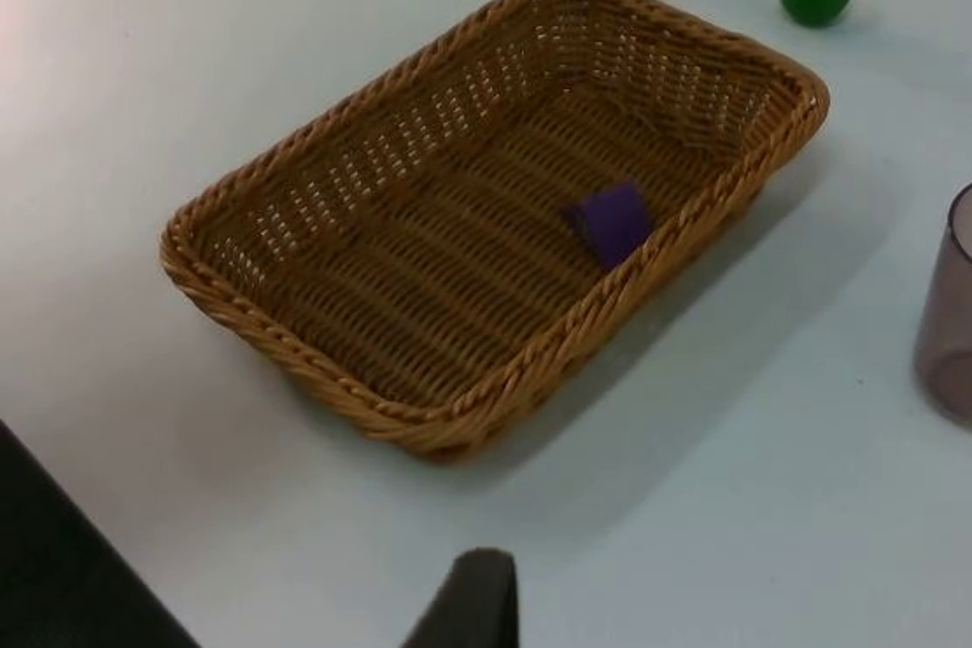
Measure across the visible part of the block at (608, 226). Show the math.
True size ≈ 3.4 cm
Endpoints: (584, 241), (644, 205)
Apparent size = √((644 − 584)² + (241 − 205)²) = 70 px
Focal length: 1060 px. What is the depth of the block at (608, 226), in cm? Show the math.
Distance from the camera = focal length × true size / apparent size = 1060 × 3.4 / 70 = 51.5 cm
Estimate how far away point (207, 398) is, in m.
0.502
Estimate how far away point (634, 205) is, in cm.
52.2
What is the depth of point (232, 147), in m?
0.622
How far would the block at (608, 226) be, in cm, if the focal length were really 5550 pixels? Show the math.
Distance from the camera = focal length × true size / apparent size = 5550 × 3.4 / 70 = 269.6 cm
